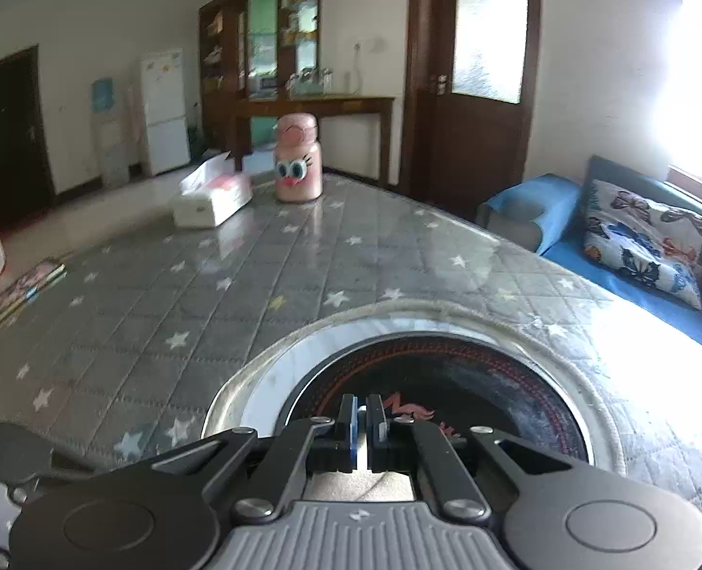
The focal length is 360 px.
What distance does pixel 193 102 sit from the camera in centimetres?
377.2

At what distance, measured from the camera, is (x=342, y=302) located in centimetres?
36.5

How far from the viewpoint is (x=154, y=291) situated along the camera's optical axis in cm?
38.2

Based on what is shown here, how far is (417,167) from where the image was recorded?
2.37 metres

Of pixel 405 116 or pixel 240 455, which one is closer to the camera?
pixel 240 455

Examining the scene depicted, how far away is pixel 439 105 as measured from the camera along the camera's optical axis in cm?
213.0

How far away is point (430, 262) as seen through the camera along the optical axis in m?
0.44

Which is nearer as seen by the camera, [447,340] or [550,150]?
[447,340]

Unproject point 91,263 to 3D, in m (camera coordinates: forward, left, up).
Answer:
(0.449, 0.400, 0.044)

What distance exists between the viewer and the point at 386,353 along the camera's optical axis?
1.003 ft

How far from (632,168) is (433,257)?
1633 mm

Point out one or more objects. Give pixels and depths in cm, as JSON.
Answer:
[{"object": "tissue box", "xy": [215, 200], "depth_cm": 50.9}, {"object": "pink jar", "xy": [298, 159], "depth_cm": 57.7}]

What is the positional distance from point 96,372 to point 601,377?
47.8 cm

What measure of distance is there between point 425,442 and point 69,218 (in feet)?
13.64

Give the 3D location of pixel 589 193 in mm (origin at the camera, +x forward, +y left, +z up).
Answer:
(1354, -1094, 452)

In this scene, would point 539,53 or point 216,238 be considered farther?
point 539,53

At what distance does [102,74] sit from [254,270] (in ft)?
14.52

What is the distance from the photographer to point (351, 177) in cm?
264.2
